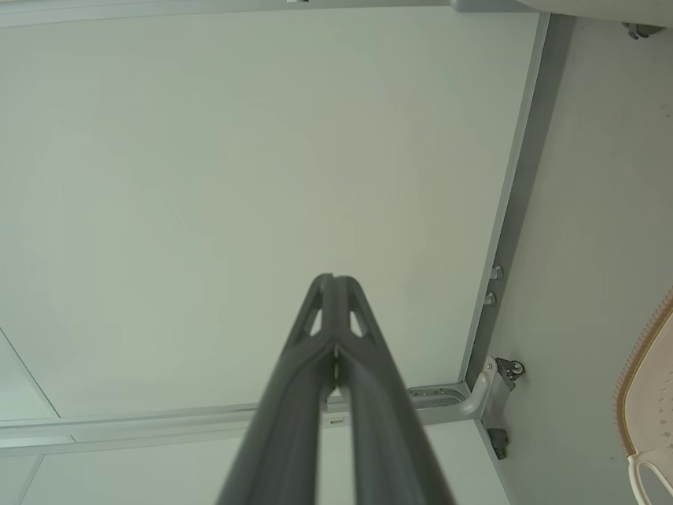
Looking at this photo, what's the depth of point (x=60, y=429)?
around 104.3 centimetres
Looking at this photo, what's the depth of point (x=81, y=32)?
around 63.9 centimetres
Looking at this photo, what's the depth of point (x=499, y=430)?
around 107.5 centimetres
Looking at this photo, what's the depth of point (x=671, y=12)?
around 25.3 centimetres
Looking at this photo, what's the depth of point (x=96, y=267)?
around 86.5 centimetres
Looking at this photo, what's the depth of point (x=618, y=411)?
around 44.9 centimetres
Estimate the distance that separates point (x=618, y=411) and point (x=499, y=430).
around 71.6 centimetres
